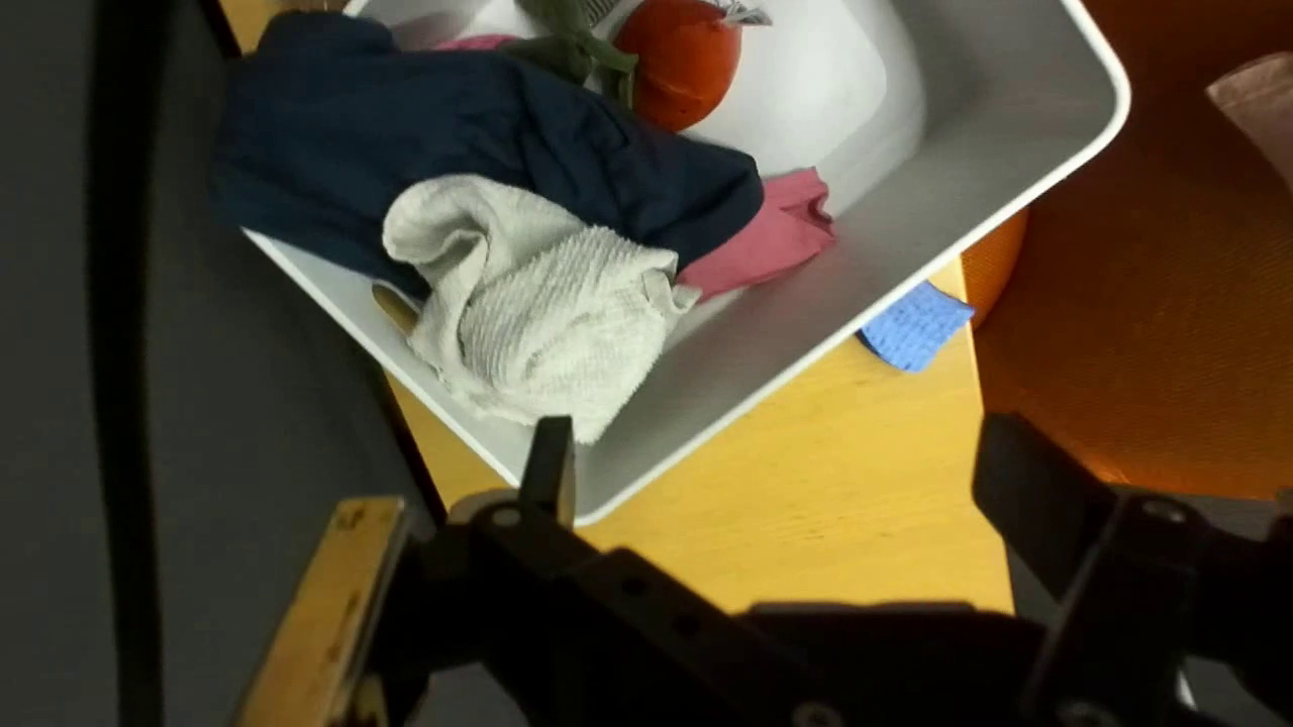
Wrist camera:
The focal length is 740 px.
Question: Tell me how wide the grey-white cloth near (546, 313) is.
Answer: 6.7 inches

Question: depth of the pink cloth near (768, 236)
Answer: 19.4 inches

